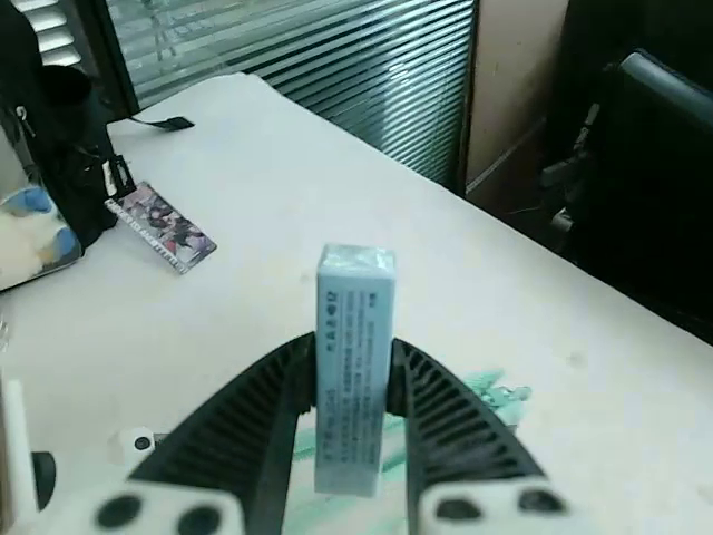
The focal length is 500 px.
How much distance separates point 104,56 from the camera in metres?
0.599

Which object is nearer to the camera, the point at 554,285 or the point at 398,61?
the point at 554,285

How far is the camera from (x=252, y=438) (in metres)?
0.093

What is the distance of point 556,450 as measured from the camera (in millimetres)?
392

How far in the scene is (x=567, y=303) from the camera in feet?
1.601

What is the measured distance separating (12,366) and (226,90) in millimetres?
455

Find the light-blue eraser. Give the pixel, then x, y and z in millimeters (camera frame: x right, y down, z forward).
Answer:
[354,380], at (-3, 29, 128)

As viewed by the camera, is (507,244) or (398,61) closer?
(507,244)

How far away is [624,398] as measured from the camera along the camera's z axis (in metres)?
0.425

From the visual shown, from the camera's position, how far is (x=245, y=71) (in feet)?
2.642

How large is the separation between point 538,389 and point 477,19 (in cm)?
91.1

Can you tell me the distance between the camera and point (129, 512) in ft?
0.241

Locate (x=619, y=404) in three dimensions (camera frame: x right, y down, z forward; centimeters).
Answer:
(21.0, 11.4, 42.1)

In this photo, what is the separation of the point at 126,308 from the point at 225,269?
94 millimetres

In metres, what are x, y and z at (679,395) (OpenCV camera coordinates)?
(0.265, 0.108, 0.429)

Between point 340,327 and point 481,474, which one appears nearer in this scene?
point 481,474

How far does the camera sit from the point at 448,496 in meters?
0.080

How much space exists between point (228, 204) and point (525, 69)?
1.068 metres
